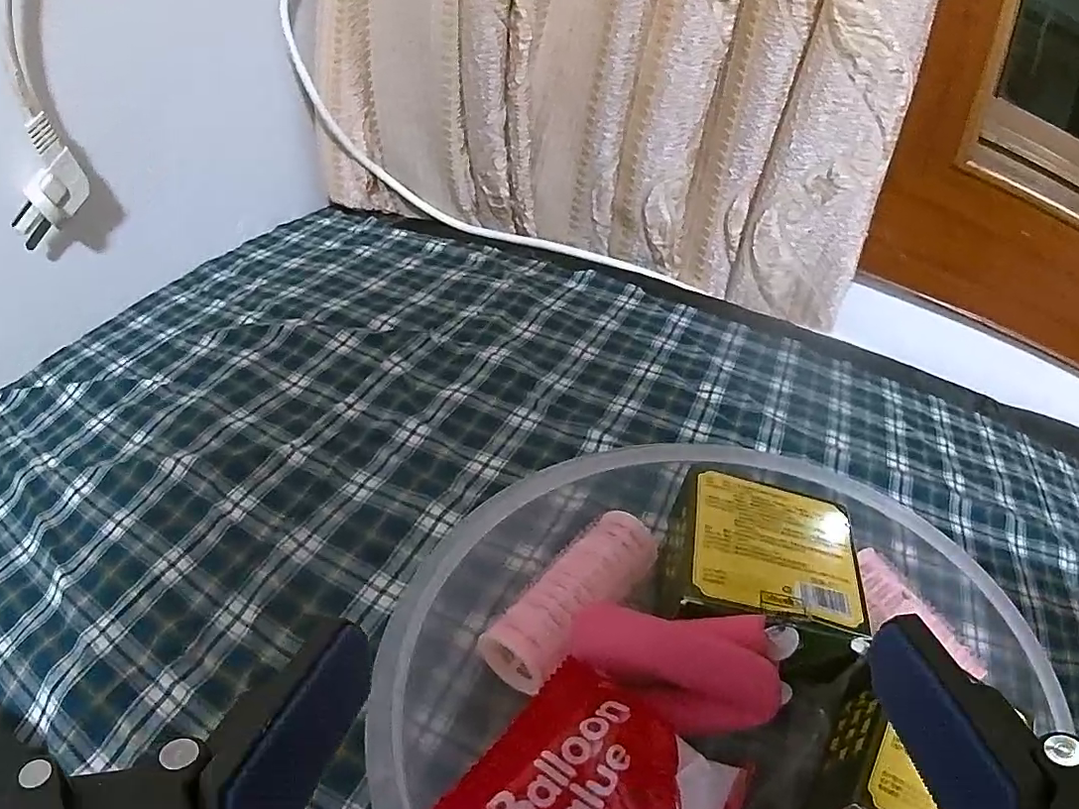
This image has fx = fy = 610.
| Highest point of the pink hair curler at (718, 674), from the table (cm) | 4.2 |
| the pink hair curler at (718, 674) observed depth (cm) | 15.2 |
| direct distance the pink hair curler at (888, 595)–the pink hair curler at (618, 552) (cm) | 10.1 |
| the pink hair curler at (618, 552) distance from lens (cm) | 20.0 |
